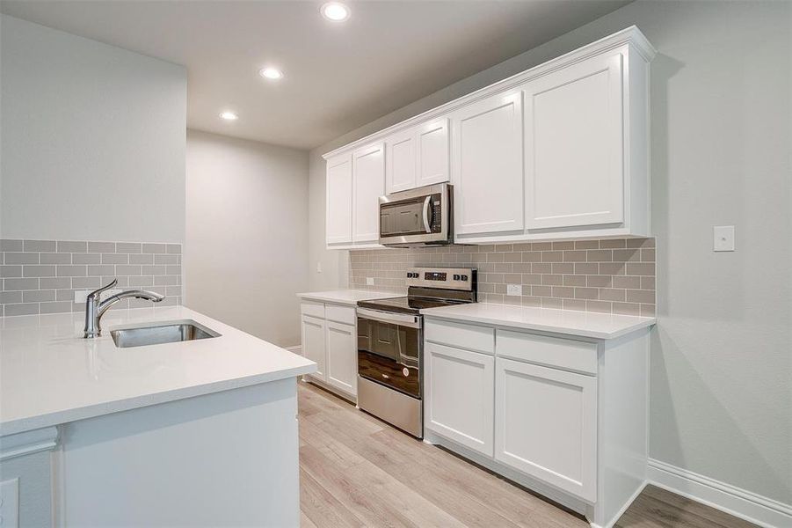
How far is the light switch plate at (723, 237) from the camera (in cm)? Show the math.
Opposite edges: (723, 225), (723, 252)
Real span ≈ 12.7 cm
Span in pixels = 252 - 225 = 27 px
Focal length ≈ 400 px
Depth = focal length * real span / span in pixels = 400 * 12.7 / 27 = 188.1 cm
